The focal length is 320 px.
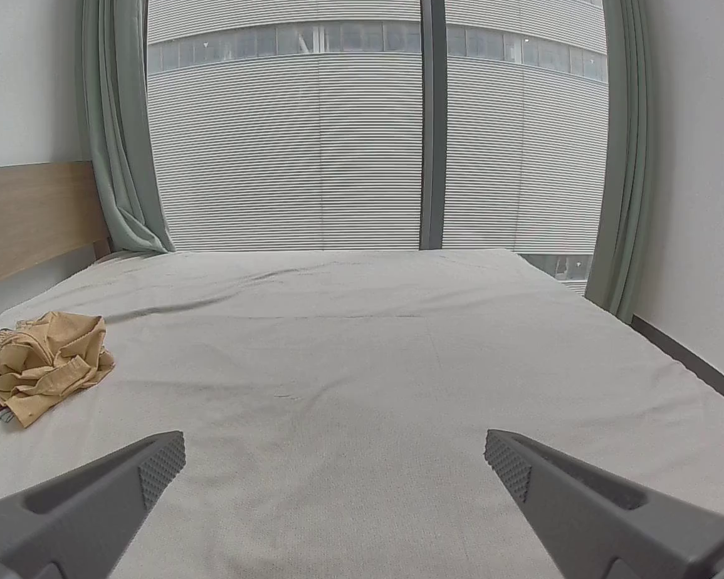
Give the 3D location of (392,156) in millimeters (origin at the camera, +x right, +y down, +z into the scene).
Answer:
(150, -616, 1448)

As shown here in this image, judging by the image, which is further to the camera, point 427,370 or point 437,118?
point 437,118

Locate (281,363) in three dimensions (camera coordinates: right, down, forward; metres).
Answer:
(-0.155, 0.143, 0.608)

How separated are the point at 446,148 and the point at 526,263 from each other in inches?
23.69

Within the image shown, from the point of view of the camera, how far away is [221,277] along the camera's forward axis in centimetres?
106.9

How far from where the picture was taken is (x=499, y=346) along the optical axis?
667 mm

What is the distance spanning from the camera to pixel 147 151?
119.0 centimetres

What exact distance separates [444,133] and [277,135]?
748 millimetres

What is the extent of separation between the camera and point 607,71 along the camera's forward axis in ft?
4.016

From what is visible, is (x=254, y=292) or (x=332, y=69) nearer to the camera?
(x=254, y=292)

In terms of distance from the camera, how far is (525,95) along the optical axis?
1.274 m

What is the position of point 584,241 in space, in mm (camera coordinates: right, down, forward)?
(1171, -237, 1517)

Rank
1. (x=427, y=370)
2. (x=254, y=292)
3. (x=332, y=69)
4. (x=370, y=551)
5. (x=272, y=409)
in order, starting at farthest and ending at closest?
(x=332, y=69)
(x=254, y=292)
(x=427, y=370)
(x=272, y=409)
(x=370, y=551)

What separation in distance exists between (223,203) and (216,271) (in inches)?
17.59

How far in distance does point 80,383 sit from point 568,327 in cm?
108.0

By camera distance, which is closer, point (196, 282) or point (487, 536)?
point (487, 536)

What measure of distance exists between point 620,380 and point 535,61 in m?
1.443

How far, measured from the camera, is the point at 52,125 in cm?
94.8

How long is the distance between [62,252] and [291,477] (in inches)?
54.62

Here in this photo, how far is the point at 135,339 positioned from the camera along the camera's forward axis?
64.9 centimetres

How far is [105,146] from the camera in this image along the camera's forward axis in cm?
112.0

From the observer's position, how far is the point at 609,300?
148.4cm

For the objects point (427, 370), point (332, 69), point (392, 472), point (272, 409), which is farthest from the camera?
point (332, 69)
